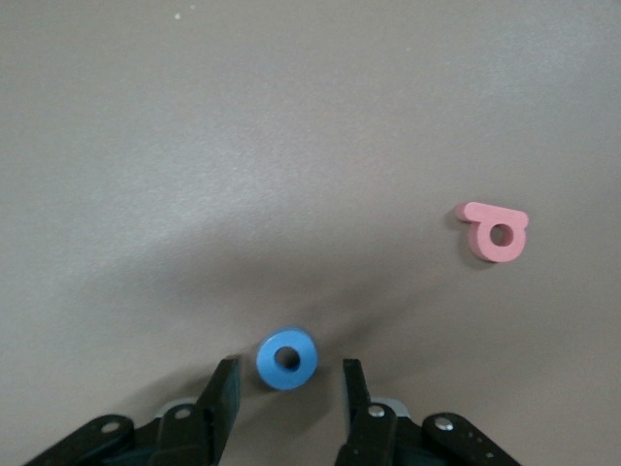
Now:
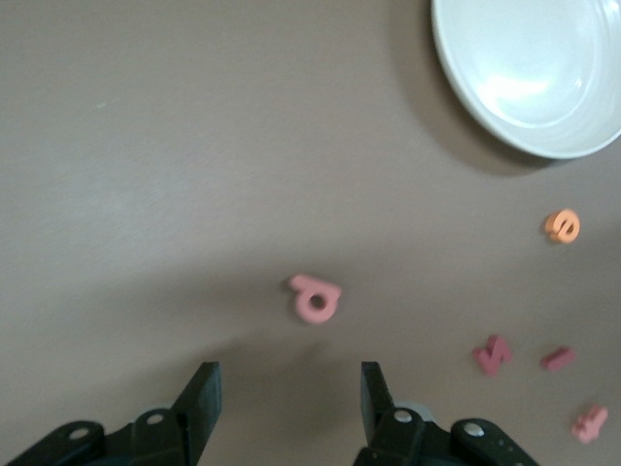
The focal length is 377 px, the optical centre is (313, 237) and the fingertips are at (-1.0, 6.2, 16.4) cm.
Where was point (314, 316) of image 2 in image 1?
[499, 252]
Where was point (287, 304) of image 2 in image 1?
[460, 241]
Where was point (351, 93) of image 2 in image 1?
out of view
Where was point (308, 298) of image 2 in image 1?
[487, 230]
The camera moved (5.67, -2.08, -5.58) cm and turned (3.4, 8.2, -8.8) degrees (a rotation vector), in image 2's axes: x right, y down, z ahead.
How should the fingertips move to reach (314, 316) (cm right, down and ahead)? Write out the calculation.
Match in image 1: (499, 252)
Lens distortion: small
Corrected for the turn = (499, 252) rotated by (-3.4, -8.2, 8.8) degrees = (431, 296)
Parallax in x = 431 − 314 = 117 px
Pixels from centre = 431 − 313 = 118 px
Depth = (focal length × move right − pixels from centre × move ahead) ÷ parallax = (377 × 5.67 − 118 × (-5.58)) ÷ 117 = (2137.59 − (-658.44)) ÷ 117 = 2796.03 ÷ 117 = 23.9 cm
Right of the camera = (x − centre x) × depth ÷ focal length = (314 − 313) × 23.9 ÷ 377 = 0.1 cm
Down from the camera = (y − centre y) × depth ÷ focal length = (316 − 237) × 23.9 ÷ 377 = 5.0 cm
Offset = (right, down, depth) − fingertips = (0.1, 5.0, 23.9) − (-1.0, 6.2, 16.4) = (1.1, -1.2, 7.5) cm
Between the fingers? no
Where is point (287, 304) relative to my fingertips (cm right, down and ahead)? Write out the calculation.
Match in image 1: (460, 241)
Lens distortion: small
Corrected for the turn = (460, 241) rotated by (-3.4, -8.2, 8.8) degrees = (397, 280)
Parallax in x = 397 − 287 = 110 px
Pixels from centre = 397 − 313 = 84 px
Depth = (focal length × move right − pixels from centre × move ahead) ÷ parallax = (377 × 5.67 − 84 × (-5.58)) ÷ 110 = (2137.59 − (-468.72)) ÷ 110 = 2606.31 ÷ 110 = 23.7 cm
Right of the camera = (x − centre x) × depth ÷ focal length = (287 − 313) × 23.7 ÷ 377 = -1.6 cm
Down from the camera = (y − centre y) × depth ÷ focal length = (304 − 237) × 23.7 ÷ 377 = 4.2 cm
Offset = (right, down, depth) − fingertips = (-1.6, 4.2, 23.7) − (-1.0, 6.2, 16.4) = (-0.6, -2.0, 7.3) cm
Between the fingers? no
